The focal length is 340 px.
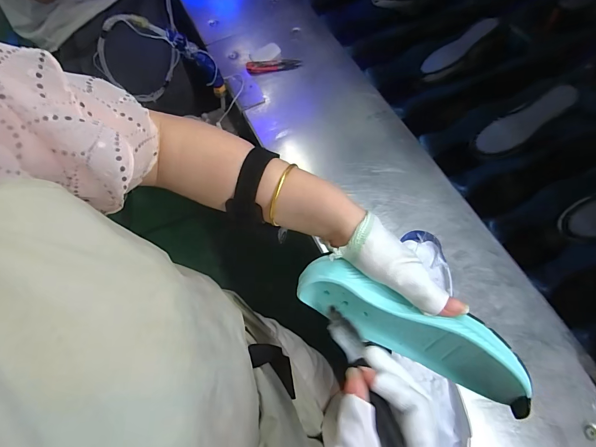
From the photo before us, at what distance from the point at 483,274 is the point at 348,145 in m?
0.284

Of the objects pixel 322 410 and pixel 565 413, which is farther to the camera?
pixel 322 410

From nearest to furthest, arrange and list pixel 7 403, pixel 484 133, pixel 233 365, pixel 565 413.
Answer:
pixel 7 403
pixel 233 365
pixel 565 413
pixel 484 133

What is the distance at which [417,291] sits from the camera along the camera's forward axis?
266 mm

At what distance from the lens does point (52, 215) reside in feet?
0.605

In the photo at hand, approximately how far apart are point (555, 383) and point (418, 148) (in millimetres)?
368

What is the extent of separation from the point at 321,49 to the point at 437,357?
1.899 ft

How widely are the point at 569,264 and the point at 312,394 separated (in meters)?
0.445

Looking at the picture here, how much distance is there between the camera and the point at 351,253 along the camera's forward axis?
0.919ft

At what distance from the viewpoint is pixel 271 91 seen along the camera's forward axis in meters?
0.631

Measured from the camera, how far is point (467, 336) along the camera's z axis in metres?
0.257

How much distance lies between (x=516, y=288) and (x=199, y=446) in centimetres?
43.3

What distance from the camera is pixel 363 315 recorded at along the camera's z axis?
0.318 metres

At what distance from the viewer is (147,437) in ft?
0.592

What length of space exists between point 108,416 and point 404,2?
83.0 centimetres

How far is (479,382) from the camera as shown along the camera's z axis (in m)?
0.286

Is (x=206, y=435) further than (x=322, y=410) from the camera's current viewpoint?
No

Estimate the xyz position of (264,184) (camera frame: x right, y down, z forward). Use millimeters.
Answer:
(-30, -35, 302)

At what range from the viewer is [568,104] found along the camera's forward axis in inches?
21.98

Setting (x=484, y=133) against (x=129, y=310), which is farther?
(x=484, y=133)

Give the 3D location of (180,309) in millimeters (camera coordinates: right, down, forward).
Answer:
(-79, 58, 227)

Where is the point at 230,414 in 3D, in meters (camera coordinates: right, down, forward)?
(-0.051, 0.144, 0.254)

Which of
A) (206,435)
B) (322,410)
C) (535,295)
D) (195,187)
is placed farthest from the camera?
(322,410)
